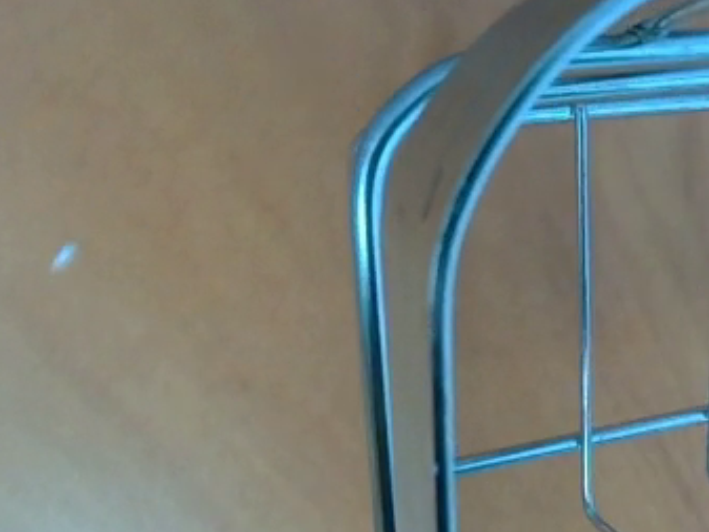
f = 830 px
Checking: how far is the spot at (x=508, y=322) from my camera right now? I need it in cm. Approximately 17.8 cm
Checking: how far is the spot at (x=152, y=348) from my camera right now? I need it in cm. Approximately 16.2 cm
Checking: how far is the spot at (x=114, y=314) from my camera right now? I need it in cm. Approximately 15.9 cm
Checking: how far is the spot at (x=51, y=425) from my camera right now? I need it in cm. Approximately 16.1 cm
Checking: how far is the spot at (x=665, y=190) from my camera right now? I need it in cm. Approximately 18.0 cm
